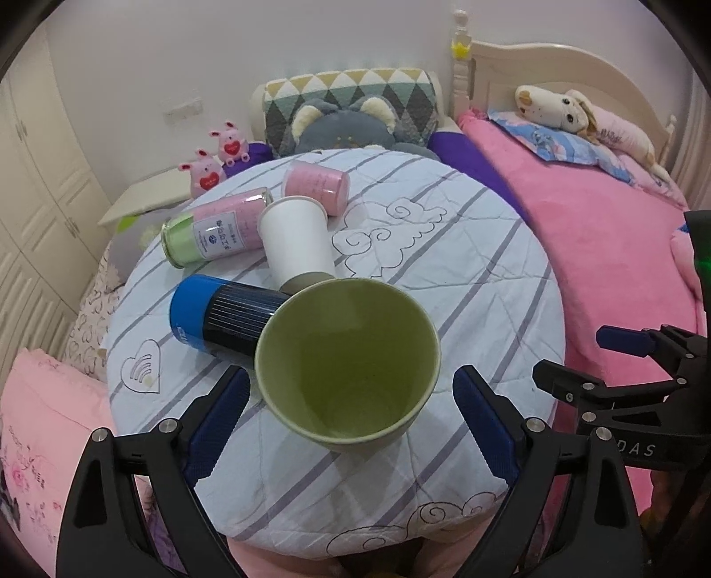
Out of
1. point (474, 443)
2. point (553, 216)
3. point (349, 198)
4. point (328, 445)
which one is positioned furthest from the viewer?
point (553, 216)

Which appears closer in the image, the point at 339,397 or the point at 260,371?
the point at 260,371

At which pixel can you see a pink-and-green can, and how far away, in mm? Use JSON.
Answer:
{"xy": [218, 231], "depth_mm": 259}

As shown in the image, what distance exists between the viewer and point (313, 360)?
0.503ft

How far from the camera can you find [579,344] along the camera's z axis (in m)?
0.379

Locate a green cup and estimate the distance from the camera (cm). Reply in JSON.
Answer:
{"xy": [347, 365], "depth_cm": 17.3}

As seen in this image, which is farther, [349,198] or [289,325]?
[349,198]

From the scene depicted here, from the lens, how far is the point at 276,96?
83.3 centimetres

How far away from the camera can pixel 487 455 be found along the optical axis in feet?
0.241

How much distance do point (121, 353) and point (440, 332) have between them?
0.337 meters

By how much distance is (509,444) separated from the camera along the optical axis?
0.061m

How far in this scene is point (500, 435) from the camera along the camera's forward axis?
0.068 m

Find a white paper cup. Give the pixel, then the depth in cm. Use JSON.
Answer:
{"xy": [296, 240], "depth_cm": 22.3}

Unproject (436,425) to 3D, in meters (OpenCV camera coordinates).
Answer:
(0.061, 0.093, 0.170)

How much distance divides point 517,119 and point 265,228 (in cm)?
110.7

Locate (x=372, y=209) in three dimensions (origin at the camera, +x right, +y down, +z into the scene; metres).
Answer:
(0.028, -0.102, 0.326)

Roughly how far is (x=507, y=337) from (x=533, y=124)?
1.024 m

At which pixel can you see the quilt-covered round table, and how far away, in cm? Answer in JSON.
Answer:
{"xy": [467, 276], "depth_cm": 24.7}

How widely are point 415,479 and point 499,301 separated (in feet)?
0.548

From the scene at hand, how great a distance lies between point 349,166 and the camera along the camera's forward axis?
0.404m

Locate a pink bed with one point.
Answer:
[600, 231]

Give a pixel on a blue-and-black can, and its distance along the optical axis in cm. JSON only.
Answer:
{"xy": [218, 316], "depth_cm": 17.7}

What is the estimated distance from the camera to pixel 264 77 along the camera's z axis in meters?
0.870
